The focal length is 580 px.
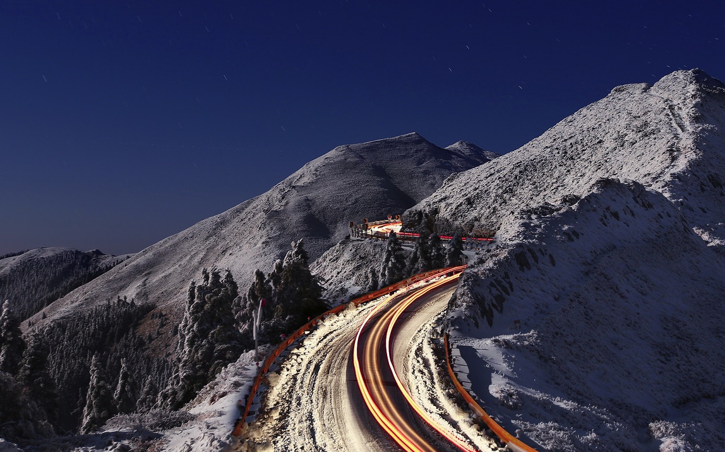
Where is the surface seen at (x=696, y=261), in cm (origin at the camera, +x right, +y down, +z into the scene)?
(2546, 276, 4147)

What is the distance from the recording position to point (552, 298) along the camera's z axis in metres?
32.5

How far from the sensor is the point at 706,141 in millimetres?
64269

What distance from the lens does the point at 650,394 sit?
27673 mm

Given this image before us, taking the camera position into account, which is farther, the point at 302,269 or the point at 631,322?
the point at 302,269

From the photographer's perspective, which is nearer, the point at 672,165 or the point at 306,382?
the point at 306,382

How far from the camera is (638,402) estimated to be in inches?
1050

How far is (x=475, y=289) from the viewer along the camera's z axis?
30860 mm

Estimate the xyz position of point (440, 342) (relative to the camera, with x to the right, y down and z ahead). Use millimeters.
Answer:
(3996, 5779, 28809)

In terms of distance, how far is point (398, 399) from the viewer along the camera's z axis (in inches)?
959

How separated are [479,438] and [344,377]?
9.87m

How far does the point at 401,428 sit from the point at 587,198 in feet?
89.7

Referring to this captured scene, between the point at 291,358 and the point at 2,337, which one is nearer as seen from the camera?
the point at 291,358

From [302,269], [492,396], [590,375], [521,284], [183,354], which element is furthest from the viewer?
[183,354]

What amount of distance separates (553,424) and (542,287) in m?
13.3

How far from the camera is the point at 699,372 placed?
30.7m

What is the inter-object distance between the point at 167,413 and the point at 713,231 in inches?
1725

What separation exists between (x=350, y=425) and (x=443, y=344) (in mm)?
7498

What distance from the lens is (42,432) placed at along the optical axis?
36337 millimetres

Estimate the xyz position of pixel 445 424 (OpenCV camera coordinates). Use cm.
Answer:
(310, 718, 2110)

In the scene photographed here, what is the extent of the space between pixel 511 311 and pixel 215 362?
991 inches

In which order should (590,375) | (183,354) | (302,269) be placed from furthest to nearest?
(183,354), (302,269), (590,375)

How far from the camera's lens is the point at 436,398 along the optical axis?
23.5 m
